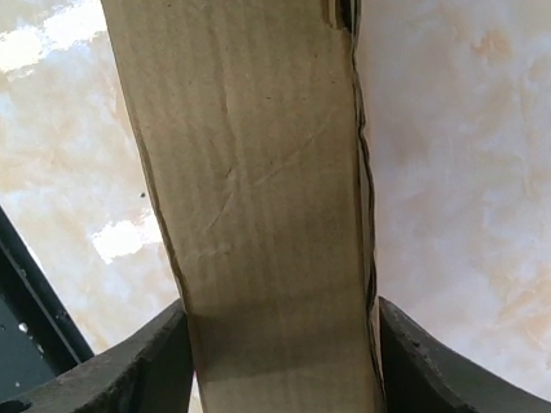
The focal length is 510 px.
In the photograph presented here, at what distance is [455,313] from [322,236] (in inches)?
5.94

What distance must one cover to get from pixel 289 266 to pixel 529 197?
14.7 cm

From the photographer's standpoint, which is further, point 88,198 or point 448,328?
point 448,328

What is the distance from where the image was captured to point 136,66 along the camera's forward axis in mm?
109

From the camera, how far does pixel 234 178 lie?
4.57 inches

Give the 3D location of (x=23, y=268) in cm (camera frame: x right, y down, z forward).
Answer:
(-11.1, 2.8, 22.7)

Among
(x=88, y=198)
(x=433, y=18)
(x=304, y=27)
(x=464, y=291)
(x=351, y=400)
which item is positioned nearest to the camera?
(x=304, y=27)

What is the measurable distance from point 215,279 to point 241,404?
3.9 centimetres

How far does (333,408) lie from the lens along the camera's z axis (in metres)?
0.13

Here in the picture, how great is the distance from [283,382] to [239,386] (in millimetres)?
12

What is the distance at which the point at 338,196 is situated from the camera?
0.12 metres

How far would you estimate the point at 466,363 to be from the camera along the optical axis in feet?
0.30

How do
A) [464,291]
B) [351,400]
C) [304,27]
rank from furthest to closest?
[464,291] → [351,400] → [304,27]

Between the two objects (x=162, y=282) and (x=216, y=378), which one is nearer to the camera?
(x=216, y=378)

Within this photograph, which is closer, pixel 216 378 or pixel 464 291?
pixel 216 378

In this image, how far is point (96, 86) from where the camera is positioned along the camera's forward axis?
19.8cm

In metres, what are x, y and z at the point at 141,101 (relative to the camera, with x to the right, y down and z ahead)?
(-0.029, -0.022, 0.112)

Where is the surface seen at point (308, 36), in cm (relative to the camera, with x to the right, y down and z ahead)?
(0.7, -3.4, 10.4)

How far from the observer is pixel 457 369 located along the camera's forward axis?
0.09m

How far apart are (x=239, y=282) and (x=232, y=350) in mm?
20

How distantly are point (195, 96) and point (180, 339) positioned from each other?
54 mm

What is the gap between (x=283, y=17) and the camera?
103 millimetres

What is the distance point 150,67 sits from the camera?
109mm
